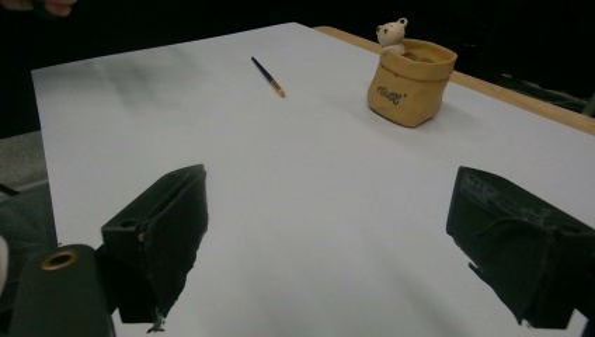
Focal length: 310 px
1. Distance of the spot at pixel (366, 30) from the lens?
Roughly 1562 mm
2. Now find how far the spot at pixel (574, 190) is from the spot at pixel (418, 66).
Roughly 179 mm
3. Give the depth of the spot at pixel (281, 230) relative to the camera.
Roughly 236 mm
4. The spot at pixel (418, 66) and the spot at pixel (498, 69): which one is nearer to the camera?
The spot at pixel (418, 66)
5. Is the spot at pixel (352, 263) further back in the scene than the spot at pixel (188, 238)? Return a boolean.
True
